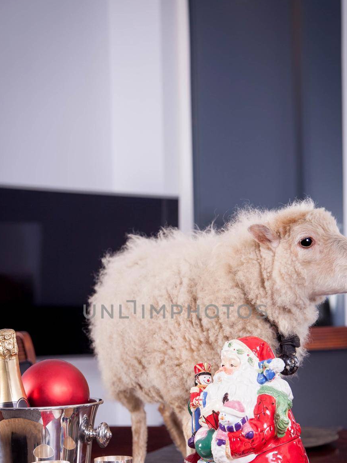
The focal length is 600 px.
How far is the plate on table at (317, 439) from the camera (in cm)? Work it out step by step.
Opposite edges: (301, 438), (338, 438)
Actual span ~ 9.5 cm
Span in the image = 338 - 301 = 37 px
Distance = focal length * actual span / span in the image = 600 * 9.5 / 37 = 154.1 cm
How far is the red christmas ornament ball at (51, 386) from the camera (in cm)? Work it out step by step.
Opposite edges: (22, 384), (88, 384)
Actual span ~ 9.2 cm
Span in the image = 88 - 22 = 66 px
Distance = focal length * actual span / span in the image = 600 * 9.2 / 66 = 83.6 cm
